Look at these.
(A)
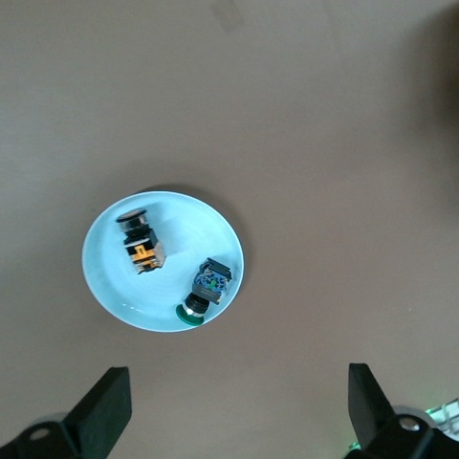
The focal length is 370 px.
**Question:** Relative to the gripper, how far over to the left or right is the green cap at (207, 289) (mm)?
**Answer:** left by 58 millimeters

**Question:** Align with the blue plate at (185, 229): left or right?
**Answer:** left

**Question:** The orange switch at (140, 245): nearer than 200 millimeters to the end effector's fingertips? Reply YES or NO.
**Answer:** NO

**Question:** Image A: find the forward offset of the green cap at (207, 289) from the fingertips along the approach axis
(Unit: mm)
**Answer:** around 269 millimeters

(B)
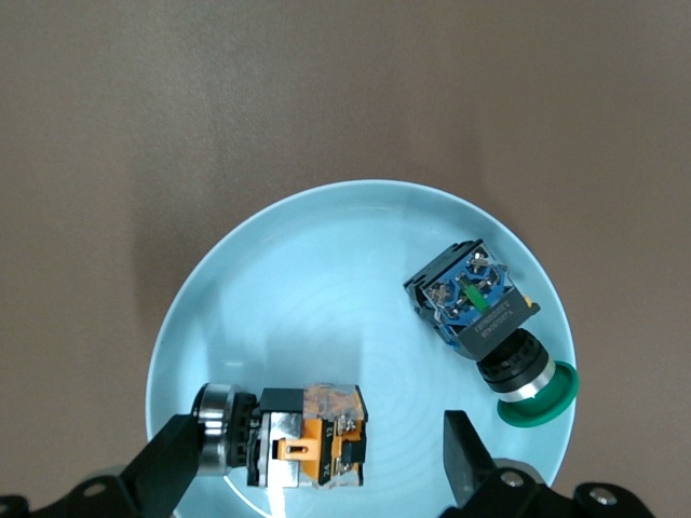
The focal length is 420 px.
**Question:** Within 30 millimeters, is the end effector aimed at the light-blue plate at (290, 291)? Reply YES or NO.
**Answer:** NO

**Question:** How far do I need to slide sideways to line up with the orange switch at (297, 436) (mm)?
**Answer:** left by 9 millimeters

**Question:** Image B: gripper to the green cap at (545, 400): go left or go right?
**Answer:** right

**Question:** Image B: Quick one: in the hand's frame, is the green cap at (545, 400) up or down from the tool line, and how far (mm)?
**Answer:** up by 5 millimeters

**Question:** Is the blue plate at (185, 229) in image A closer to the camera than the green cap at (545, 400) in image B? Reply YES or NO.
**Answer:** NO

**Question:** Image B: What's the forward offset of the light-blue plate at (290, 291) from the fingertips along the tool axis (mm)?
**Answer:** around 24 millimeters

